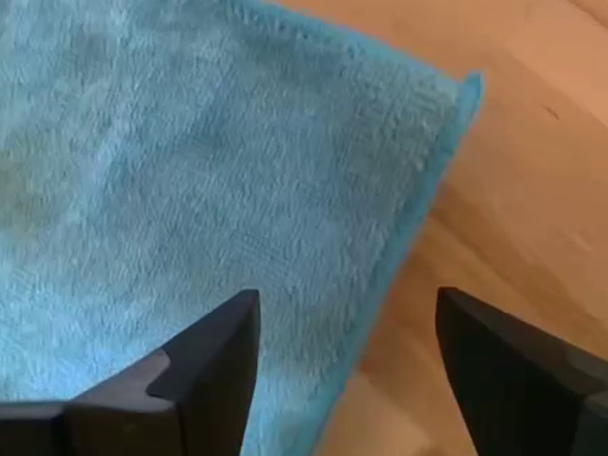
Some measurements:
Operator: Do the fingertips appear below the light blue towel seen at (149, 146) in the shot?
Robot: Yes.
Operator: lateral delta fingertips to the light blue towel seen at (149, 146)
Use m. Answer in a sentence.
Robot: Lining my fingers up with the light blue towel seen at (149, 146) takes a sideways move of 0.058 metres left.
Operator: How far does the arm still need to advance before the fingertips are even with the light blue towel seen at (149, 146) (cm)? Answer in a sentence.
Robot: The fingertips would draw even with the light blue towel seen at (149, 146) after a forward move of 3.9 centimetres.
